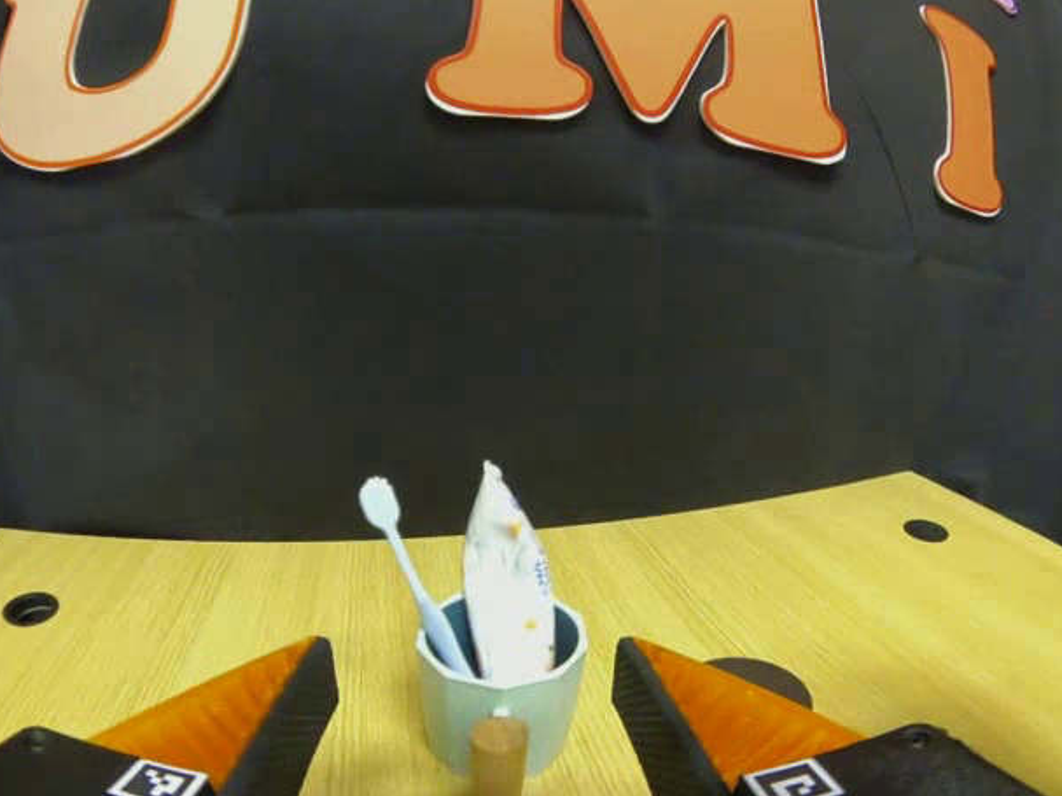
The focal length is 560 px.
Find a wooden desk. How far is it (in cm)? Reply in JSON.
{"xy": [188, 600], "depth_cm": 40.7}
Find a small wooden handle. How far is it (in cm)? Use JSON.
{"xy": [497, 765], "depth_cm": 17.4}
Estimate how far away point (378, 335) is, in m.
0.432
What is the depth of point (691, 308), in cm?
44.4
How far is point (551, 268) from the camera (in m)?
0.420
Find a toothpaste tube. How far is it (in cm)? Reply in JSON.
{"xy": [506, 588], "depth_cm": 22.2}
